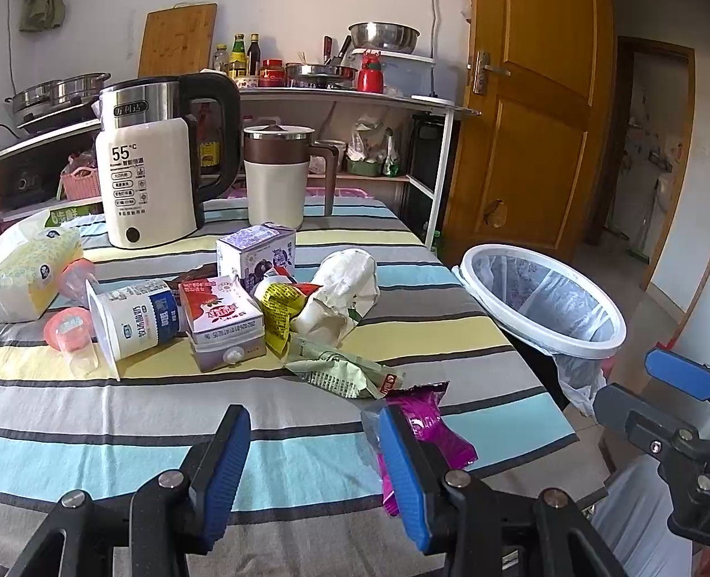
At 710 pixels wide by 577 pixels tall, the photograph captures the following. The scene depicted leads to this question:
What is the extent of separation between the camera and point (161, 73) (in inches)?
40.50

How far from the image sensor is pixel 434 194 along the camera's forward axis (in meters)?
1.16

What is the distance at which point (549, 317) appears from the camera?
1.606 ft

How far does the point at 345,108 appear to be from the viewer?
1.35 m

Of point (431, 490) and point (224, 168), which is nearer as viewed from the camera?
point (431, 490)

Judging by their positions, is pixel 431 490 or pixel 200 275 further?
pixel 200 275

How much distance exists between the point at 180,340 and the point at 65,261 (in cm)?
20.5

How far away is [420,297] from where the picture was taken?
1.119ft

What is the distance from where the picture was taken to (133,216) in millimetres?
355

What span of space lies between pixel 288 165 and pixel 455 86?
4.493ft

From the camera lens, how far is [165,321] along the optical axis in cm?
22.0

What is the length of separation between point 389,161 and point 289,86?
498 mm

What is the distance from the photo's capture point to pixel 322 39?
1.16m

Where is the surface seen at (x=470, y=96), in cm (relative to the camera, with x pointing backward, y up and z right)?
(-109.1, 72.3, 44.5)

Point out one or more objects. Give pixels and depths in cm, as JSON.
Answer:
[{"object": "brown-lidded jug", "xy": [276, 179], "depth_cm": 39.7}, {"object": "white kettle", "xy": [148, 179], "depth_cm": 34.5}, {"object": "liner", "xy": [544, 296], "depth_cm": 49.7}, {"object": "striped table", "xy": [42, 436], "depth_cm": 13.8}, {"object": "crumpled white bag", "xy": [343, 291], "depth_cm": 24.3}, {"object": "yogurt cup", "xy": [131, 319], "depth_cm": 19.8}]

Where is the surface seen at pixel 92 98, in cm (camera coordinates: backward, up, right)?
(-73.6, 65.3, -81.0)

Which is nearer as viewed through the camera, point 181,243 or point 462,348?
point 462,348

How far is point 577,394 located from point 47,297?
578 millimetres
